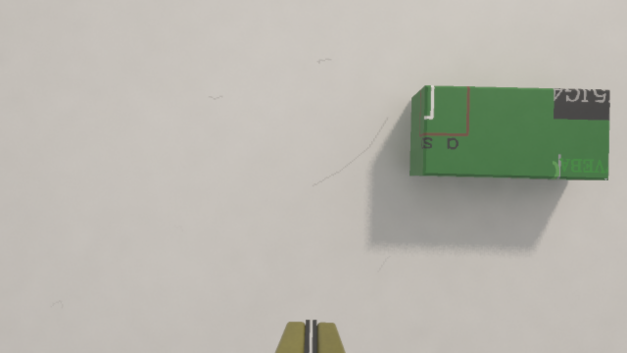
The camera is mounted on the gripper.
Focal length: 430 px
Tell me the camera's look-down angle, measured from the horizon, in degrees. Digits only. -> 89
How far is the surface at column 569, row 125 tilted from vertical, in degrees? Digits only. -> 90
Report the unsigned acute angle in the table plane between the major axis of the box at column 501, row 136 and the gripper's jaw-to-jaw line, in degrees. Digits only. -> 0
